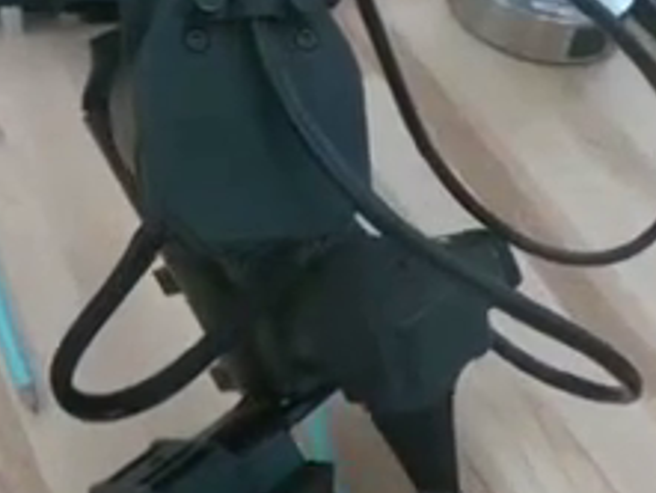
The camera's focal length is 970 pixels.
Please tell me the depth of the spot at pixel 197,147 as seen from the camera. About 25.0 centimetres.
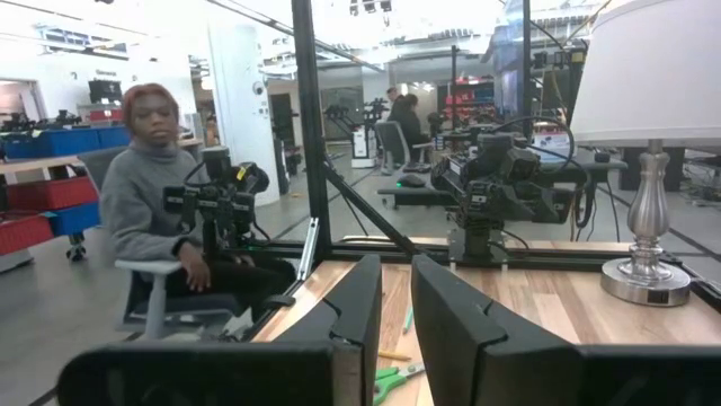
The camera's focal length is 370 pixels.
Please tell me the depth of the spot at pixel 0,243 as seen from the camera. About 236.6 centimetres.
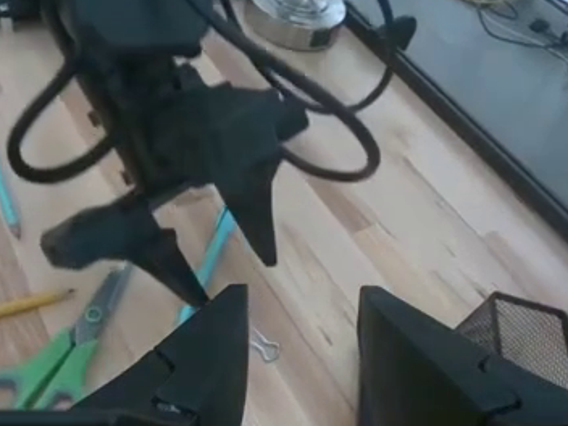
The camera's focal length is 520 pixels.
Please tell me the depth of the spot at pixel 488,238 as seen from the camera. About 52.8 centimetres.
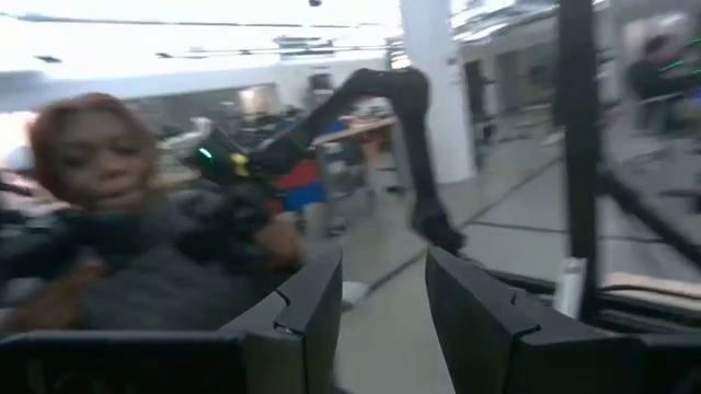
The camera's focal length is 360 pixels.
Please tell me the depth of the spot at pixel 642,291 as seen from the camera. About 54.1 centimetres.
